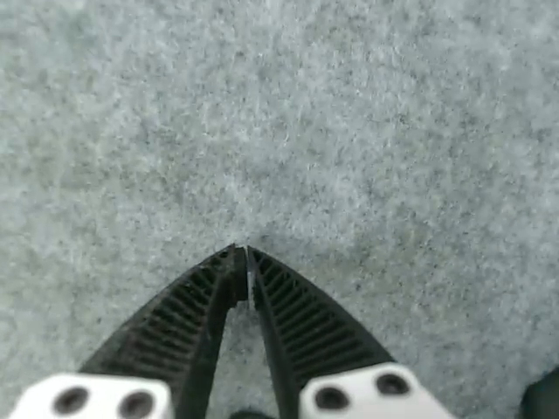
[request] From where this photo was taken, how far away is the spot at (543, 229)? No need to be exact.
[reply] 15 cm
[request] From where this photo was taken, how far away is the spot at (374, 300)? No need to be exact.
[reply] 14 cm
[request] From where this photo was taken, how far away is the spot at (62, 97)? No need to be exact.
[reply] 13 cm
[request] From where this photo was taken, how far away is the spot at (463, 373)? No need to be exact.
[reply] 14 cm
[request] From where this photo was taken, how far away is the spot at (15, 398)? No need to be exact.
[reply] 12 cm
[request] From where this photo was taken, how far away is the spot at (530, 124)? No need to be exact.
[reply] 15 cm
